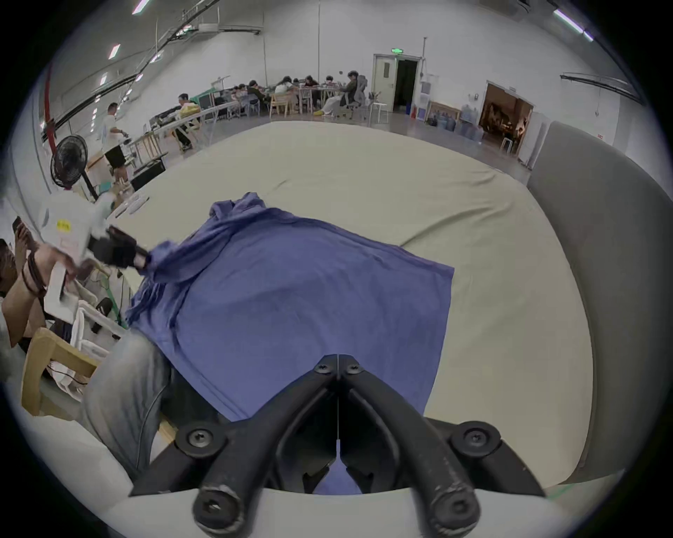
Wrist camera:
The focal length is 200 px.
1. How far from the camera would you say the spot at pixel (241, 248) is?
About 37.5 cm from the camera.
2. Need to know if the spot at pixel (296, 222) is further from the camera than the spot at pixel (229, 304). Return a boolean.
True
3. Estimate how far from the lens the spot at pixel (223, 234) is.
Roughly 38.7 cm from the viewpoint.
4. Less than 200 cm between the lens and the spot at pixel (323, 159)? Return a boolean.
True
